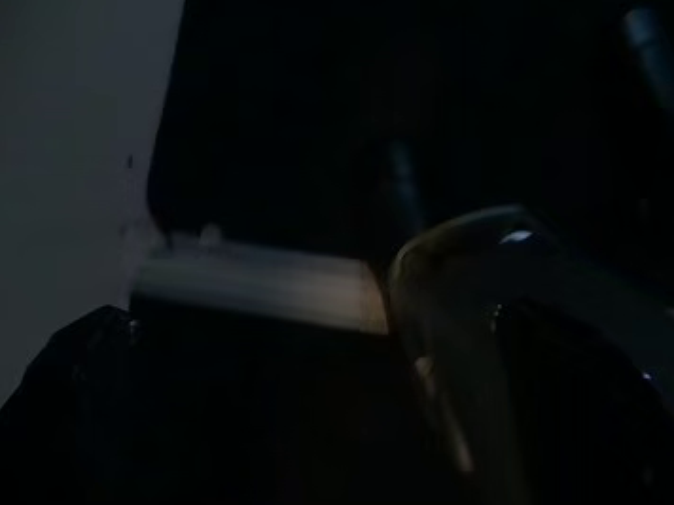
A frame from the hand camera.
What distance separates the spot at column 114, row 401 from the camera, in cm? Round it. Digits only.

9

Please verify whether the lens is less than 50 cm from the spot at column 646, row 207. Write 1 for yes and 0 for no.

0

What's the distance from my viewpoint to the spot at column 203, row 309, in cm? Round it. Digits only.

65

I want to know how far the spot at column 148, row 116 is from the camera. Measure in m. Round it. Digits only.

0.62

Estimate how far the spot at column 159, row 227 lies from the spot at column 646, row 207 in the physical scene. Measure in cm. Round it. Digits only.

39

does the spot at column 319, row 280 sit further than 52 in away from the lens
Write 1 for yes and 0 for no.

0

